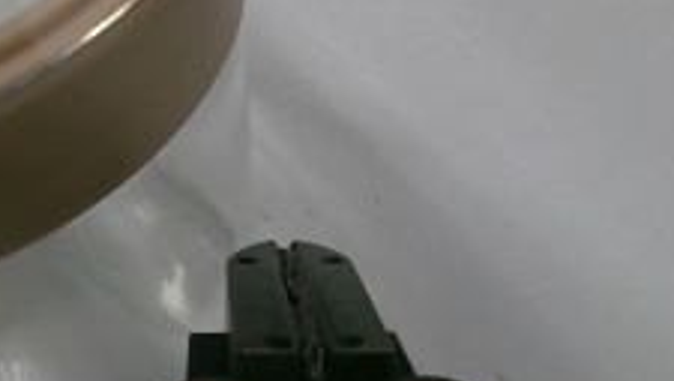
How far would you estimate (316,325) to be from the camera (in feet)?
0.270

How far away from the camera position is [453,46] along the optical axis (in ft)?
0.609

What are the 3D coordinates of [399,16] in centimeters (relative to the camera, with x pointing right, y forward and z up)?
(1.6, 19.1, 4.8)

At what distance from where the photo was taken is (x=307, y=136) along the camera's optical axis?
164mm

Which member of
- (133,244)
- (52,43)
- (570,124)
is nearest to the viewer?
(52,43)

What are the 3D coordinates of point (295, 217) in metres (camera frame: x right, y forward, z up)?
(-0.010, 0.150, -0.006)

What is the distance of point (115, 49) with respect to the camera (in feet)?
0.255

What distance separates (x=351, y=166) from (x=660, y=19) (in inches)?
3.84

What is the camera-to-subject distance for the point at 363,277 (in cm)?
14.2

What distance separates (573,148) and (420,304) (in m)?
0.058

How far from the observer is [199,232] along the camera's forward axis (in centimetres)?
13.4

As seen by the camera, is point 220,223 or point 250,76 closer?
point 220,223

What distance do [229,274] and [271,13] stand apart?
11.4 cm

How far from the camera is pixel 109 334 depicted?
113 millimetres

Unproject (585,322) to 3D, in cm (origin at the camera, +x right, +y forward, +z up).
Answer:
(5.0, 14.1, -2.7)

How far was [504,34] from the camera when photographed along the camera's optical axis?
18.9 cm

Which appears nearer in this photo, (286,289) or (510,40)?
(286,289)

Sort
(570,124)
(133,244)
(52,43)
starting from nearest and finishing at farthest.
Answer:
(52,43)
(133,244)
(570,124)

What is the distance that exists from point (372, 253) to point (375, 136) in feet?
0.109

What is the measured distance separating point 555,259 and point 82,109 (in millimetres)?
109

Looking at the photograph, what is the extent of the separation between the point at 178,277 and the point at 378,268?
0.145ft

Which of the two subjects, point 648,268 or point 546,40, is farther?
point 546,40

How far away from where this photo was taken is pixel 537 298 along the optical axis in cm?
14.3
